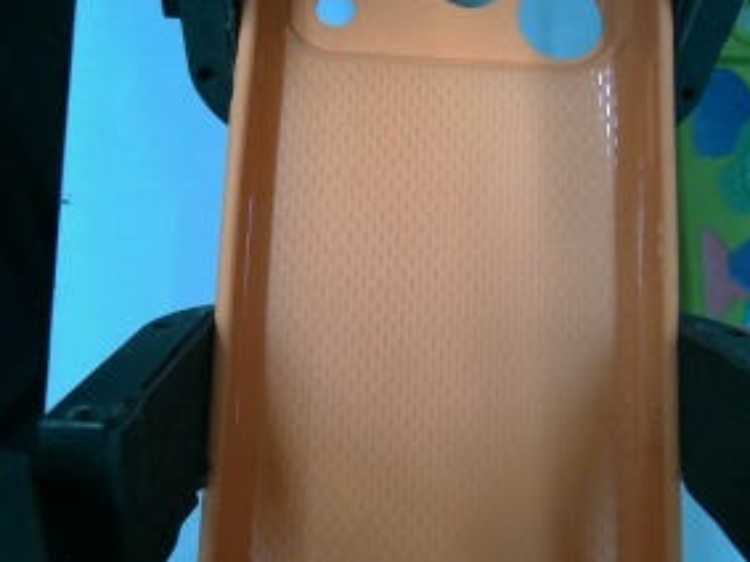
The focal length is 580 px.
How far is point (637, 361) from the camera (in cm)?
8.6
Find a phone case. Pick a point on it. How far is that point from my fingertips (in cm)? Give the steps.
Where the fingertips would meet: at (427, 330), depth ≈ 11.2 cm
Phone case: at (446, 433), depth ≈ 8.5 cm
Forward = object depth − fingertip depth = 8.5 − 11.2 = -2.7 cm
Right of the fingertips ≈ 0.1 cm
Down from the fingertips ≈ 1.4 cm
Total distance = √(forward² + right² + down²) = √((-2.7)² + 0.1² + 1.4²) = 3.0 cm
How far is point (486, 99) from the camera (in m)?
0.09
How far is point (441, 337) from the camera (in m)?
0.09
